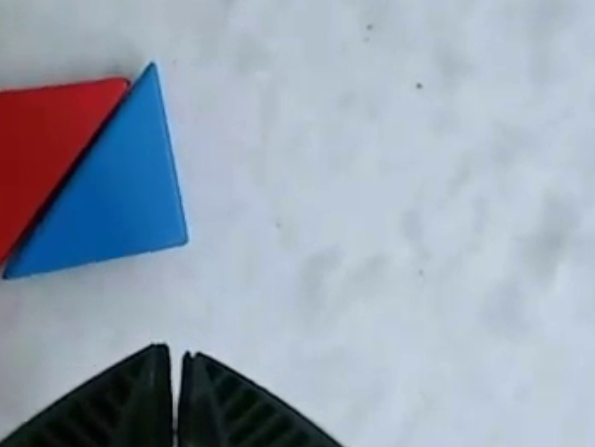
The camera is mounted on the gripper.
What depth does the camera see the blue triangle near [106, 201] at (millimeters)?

Roughly 191 millimeters.

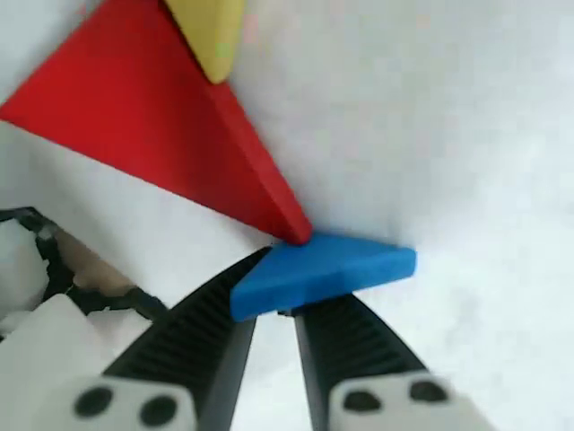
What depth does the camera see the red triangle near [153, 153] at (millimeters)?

Roughly 113 millimeters.

